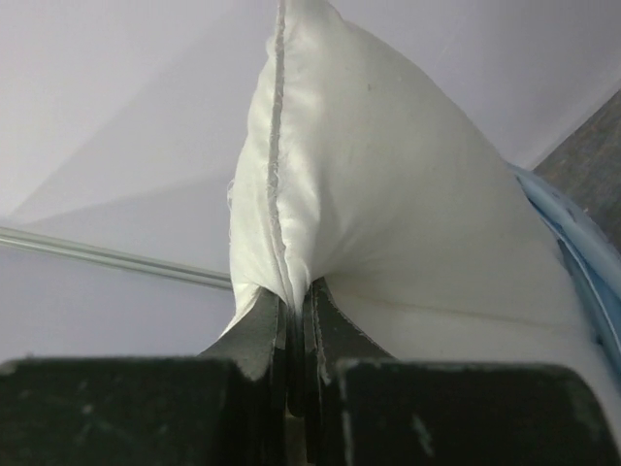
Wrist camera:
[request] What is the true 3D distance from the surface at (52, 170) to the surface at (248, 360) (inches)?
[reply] 33.2 inches
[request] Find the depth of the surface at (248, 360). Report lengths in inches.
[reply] 2.9 inches
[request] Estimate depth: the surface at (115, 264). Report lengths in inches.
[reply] 36.9 inches
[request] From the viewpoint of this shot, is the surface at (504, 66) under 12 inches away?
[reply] No
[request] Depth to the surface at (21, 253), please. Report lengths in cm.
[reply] 87.5 centimetres
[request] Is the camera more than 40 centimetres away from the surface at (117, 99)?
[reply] Yes
